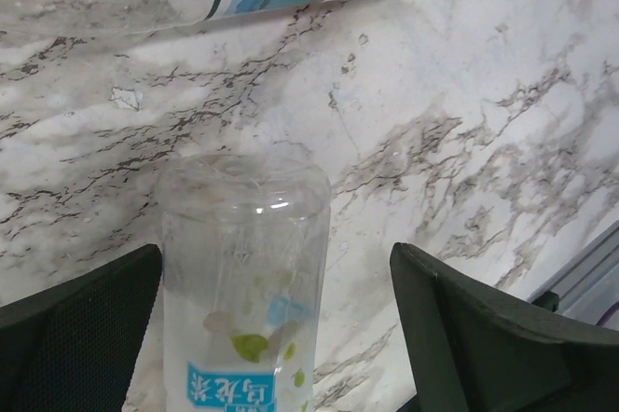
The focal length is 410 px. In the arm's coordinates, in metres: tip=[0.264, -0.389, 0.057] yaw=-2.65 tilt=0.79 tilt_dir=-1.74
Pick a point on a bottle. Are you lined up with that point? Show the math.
Bottle: at (42, 4)
Where the gripper would land if lowered straight down: (274, 252)
Error right in the picture ≈ -0.061 m
Error up in the picture ≈ 0.086 m
Picture right, in the arm's axes = (cos(yaw), sin(yaw)) = (cos(-2.65), sin(-2.65)) = (-0.882, -0.472)
Picture up, in the arm's axes = (-sin(yaw), cos(yaw)) = (0.472, -0.882)
Move = error right × picture right + error up × picture up = -0.061 × (-0.882, -0.472) + 0.086 × (0.472, -0.882) = (0.094, -0.047) m
Goal = tip + move = (0.264, -0.389) + (0.094, -0.047) = (0.358, -0.436) m
Length of the move = √(0.094² + (-0.047)²) = 0.105 m
Lined up (within 0.02 m)? 0.105 ≥ 0.02, so no
